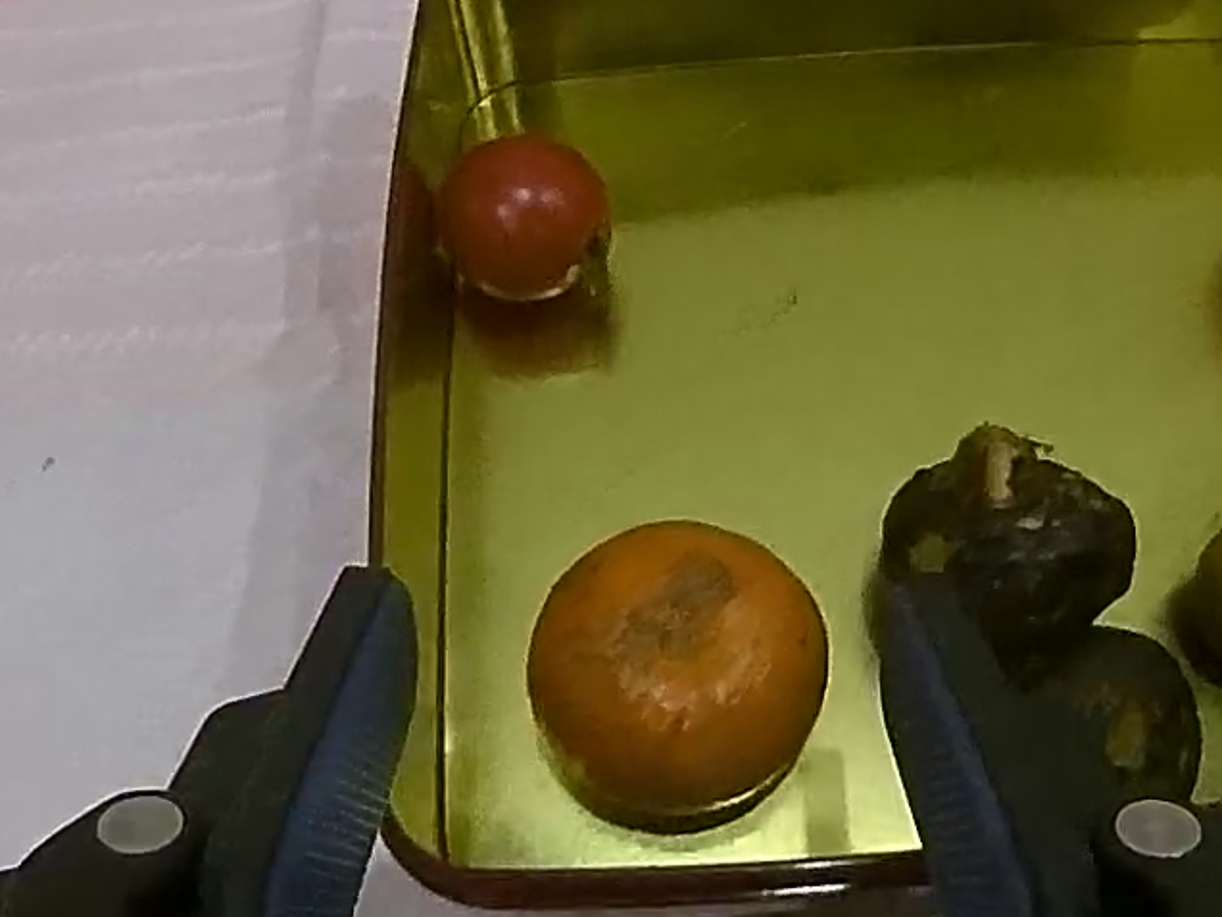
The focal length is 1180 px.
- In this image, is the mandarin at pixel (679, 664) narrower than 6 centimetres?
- yep
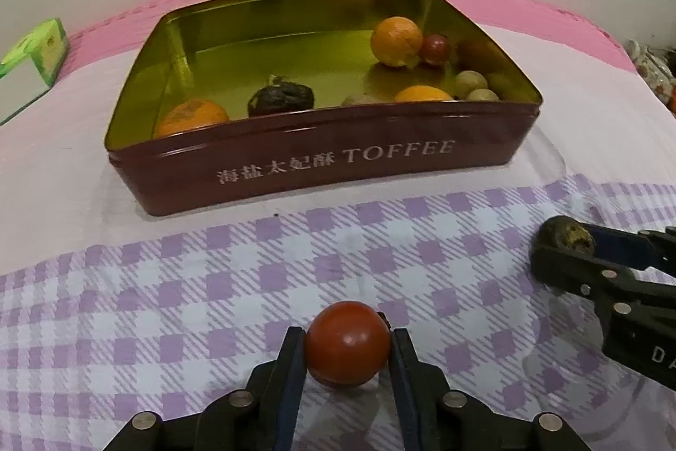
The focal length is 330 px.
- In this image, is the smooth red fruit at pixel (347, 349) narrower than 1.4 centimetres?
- nope
